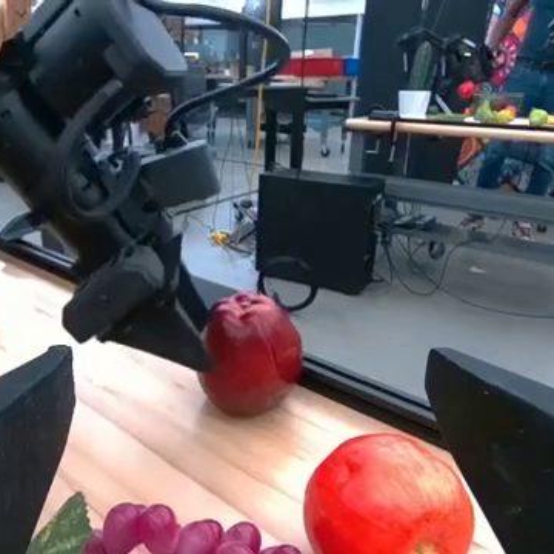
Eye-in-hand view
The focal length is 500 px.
1. How far are the pincers' tips from the red fruit at <248, 382> in cm? Reply in plain English.
The red fruit at <248, 382> is located 23.6 centimeters from the end effector's fingertips.
